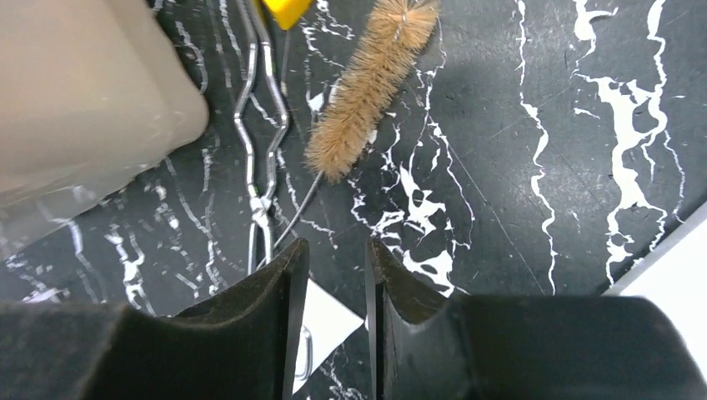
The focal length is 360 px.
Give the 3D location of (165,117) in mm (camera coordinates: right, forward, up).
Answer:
(-86, 164, 40)

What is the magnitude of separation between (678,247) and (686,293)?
0.070ft

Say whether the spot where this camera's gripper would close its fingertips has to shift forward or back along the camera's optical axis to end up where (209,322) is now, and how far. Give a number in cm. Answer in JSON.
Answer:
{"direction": "back", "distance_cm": 8.6}

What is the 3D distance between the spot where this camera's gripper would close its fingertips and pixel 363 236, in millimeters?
62

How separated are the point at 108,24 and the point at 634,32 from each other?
0.220 m

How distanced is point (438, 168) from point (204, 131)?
13.8 centimetres

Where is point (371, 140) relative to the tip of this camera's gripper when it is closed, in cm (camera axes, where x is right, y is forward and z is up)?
(1.7, 4.2, 5.1)

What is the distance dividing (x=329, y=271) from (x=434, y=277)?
63 millimetres

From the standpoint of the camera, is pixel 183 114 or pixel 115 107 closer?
pixel 115 107

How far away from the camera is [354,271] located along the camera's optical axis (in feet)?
0.719

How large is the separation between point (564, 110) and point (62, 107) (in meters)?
0.198

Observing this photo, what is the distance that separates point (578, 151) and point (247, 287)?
16.0 centimetres

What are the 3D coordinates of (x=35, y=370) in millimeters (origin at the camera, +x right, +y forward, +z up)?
(-27, 31, -14)

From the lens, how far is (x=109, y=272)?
273 mm

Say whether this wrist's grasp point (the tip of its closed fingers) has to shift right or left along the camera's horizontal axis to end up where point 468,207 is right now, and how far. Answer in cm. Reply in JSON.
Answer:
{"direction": "right", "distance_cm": 6.8}

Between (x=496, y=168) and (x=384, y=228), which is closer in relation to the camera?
(x=496, y=168)

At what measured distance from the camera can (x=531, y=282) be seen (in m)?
0.194

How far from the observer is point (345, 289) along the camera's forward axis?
0.225 metres

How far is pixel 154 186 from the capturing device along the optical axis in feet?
0.776

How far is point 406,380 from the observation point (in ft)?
0.216

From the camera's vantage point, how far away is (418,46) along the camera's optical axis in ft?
0.558

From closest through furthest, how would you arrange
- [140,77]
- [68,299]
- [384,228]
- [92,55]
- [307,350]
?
[92,55] → [140,77] → [384,228] → [307,350] → [68,299]

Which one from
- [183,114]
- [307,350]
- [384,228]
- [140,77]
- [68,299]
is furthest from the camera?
[68,299]

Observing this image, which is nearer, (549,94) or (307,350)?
(549,94)

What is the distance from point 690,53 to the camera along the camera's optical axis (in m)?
0.147

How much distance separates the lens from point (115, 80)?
0.467 feet

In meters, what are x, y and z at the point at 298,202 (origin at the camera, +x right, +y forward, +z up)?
(-0.033, 0.214, 0.001)
